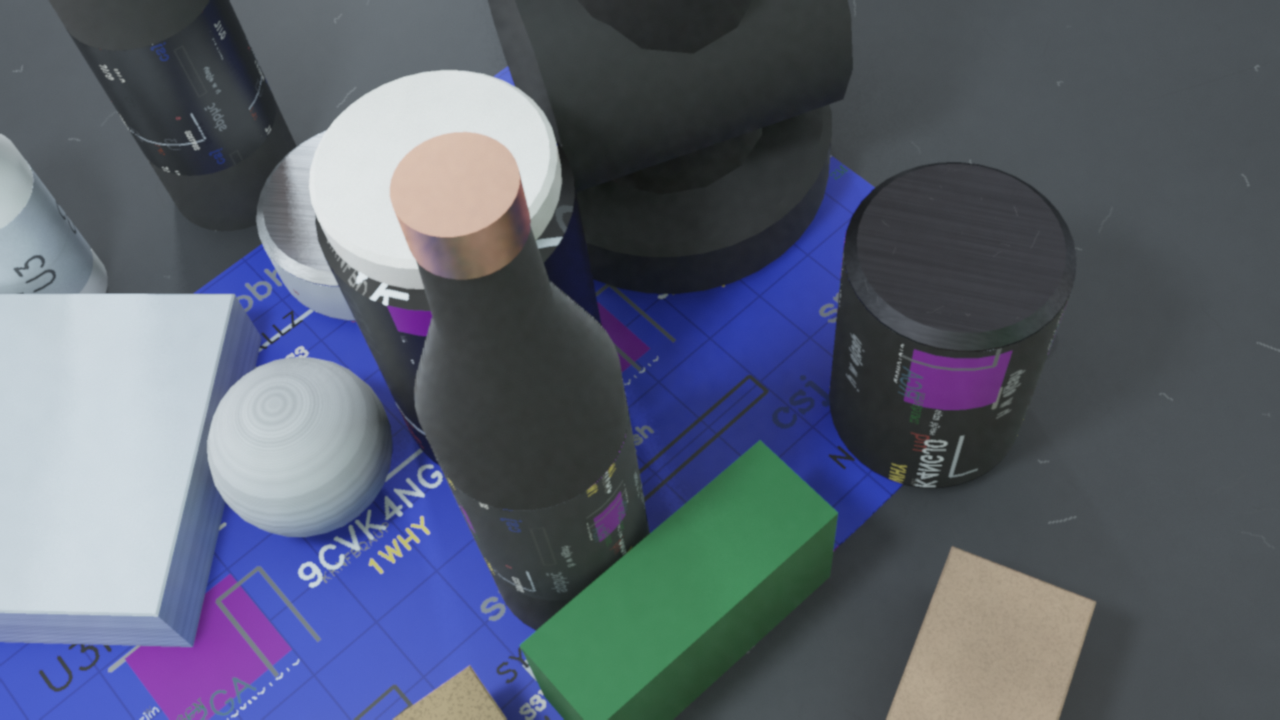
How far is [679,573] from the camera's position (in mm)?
436

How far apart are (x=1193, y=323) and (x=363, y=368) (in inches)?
13.26

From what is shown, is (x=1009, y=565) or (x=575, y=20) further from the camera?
(x=1009, y=565)

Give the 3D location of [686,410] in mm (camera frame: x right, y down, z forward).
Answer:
(18, 20, 532)

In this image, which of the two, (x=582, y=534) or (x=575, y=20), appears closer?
(x=582, y=534)

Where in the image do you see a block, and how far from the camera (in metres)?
[688, 597], 0.432 metres

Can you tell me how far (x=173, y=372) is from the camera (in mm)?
517

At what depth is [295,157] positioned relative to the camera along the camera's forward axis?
0.567 m

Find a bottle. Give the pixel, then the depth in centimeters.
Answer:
[515,382], 34.8 centimeters

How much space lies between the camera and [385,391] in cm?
54.7

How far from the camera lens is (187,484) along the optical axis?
0.493 metres

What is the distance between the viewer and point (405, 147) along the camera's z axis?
416mm

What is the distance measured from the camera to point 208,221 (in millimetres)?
592

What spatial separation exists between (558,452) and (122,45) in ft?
0.837

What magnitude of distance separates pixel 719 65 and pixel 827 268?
0.394 feet

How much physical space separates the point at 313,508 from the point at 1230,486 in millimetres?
338

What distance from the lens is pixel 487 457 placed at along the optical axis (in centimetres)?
36.6

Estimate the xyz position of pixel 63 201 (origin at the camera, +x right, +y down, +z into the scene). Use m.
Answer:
(-0.264, -0.072, 0.613)
